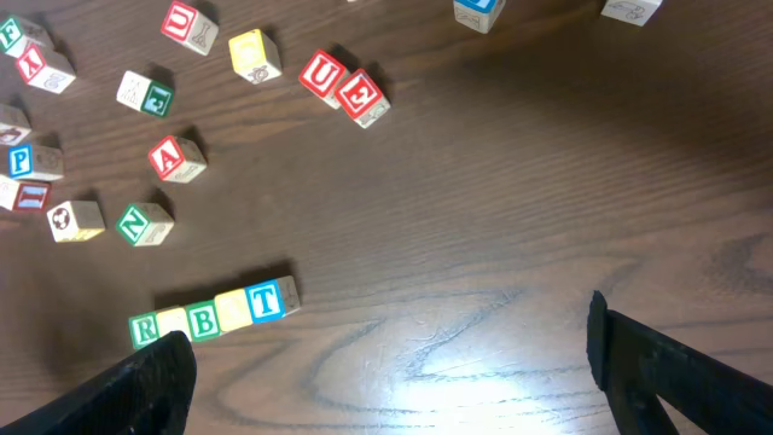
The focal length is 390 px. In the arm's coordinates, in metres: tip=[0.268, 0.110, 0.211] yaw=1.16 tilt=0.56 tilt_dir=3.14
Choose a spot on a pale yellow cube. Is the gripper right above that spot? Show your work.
Pale yellow cube: pixel (170, 318)
Spot straight below the gripper: (451, 283)
Offset right in the image ≈ -0.233 m
Offset up in the image ≈ -0.034 m
Image right, in the arm's axes = (cos(yaw), sin(yaw)) = (cos(1.16), sin(1.16)) = (0.399, 0.917)
Image up, in the arm's axes = (-sin(yaw), cos(yaw)) = (-0.917, 0.399)
Move = offset right · image right + offset up · image up = -0.233 · (0.399, 0.917) + (-0.034) · (-0.917, 0.399) = (-0.062, -0.227) m
Goal = tip + move = (0.268, 0.110) + (-0.062, -0.227) = (0.206, -0.117) m
Length of the move = √((-0.062)² + (-0.227)²) = 0.235 m
Lined up (within 0.02 m)? 0.235 ≥ 0.02, so no
